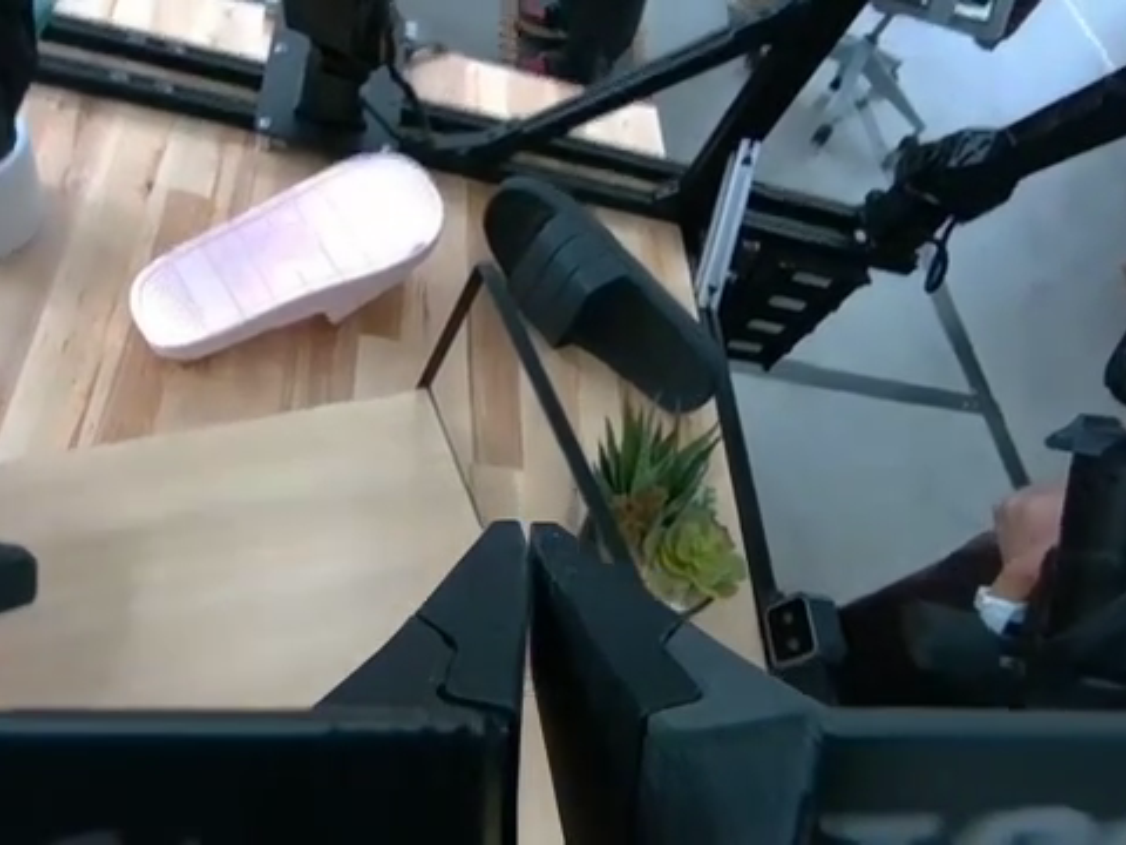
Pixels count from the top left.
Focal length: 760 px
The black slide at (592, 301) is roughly 9.4 cm across.
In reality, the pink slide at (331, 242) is 9.2 cm wide.
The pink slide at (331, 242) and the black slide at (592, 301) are 20.3 cm apart.
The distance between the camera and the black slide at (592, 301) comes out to 59.3 cm.
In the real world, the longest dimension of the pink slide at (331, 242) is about 24.1 cm.
